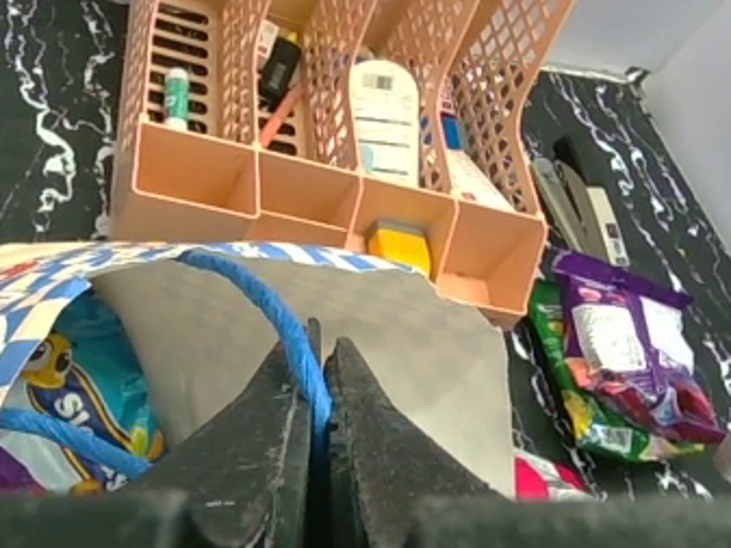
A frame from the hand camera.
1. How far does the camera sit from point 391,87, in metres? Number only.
0.731
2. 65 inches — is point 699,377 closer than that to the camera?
Yes
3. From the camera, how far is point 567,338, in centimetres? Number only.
69.8
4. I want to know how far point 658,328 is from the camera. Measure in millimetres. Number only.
710
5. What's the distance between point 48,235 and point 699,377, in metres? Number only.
0.582
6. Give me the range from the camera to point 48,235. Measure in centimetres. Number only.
57.4
